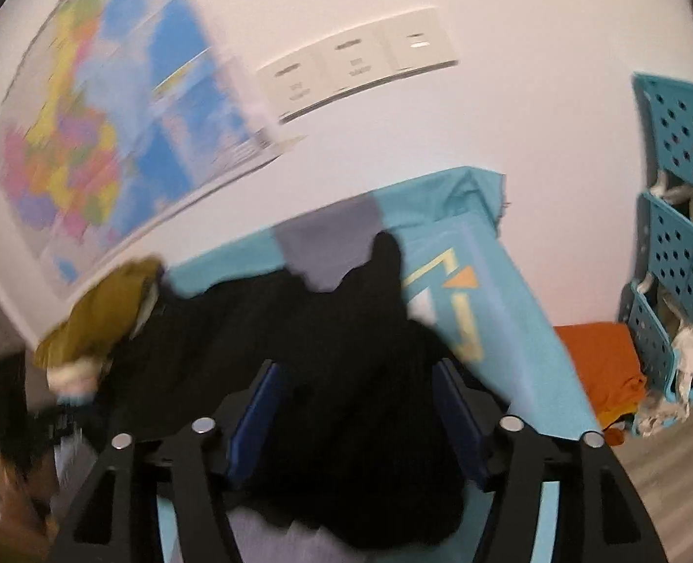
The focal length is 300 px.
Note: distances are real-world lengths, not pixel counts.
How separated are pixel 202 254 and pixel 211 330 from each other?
27.1 centimetres

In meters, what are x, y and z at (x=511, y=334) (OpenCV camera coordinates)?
(0.121, 0.038, 0.194)

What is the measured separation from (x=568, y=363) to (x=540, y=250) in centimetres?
35.4

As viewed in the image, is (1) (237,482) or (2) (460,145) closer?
(1) (237,482)

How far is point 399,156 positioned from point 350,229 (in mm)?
125

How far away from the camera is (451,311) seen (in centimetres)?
23.8

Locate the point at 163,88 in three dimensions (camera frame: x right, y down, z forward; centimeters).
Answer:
(-28.5, -30.0, 32.8)

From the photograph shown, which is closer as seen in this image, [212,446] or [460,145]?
[212,446]

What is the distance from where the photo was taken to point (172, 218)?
468mm

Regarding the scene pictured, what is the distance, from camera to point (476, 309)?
0.744 feet

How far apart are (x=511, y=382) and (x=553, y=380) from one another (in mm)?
29

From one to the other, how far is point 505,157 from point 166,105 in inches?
20.27

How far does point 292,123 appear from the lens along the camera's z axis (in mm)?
368

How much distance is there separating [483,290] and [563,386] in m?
0.112

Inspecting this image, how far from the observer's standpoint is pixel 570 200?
373 millimetres

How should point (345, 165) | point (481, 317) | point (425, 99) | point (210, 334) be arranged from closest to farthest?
point (481, 317) < point (210, 334) < point (425, 99) < point (345, 165)

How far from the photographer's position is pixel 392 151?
14.93 inches

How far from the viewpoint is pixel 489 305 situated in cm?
22.3

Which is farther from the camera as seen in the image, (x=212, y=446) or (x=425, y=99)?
(x=425, y=99)

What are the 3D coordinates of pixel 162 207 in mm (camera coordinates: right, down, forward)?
(-332, -135, 456)

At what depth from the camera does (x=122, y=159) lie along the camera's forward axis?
397 mm

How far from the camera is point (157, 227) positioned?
481mm

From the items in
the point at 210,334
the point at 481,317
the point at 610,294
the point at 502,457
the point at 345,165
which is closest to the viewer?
the point at 502,457
